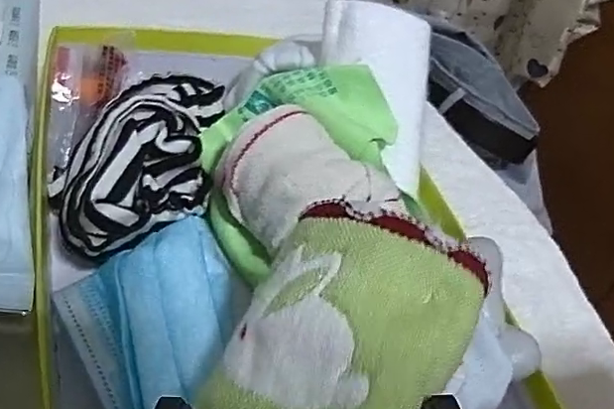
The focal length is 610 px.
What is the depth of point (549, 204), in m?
1.060
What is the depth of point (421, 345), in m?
0.126
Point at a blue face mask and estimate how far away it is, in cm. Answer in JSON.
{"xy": [153, 321], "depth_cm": 16.2}
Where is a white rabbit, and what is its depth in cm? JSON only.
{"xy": [291, 356], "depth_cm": 12.8}
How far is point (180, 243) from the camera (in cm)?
17.3
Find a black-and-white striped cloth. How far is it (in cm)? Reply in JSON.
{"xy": [131, 177], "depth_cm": 19.5}
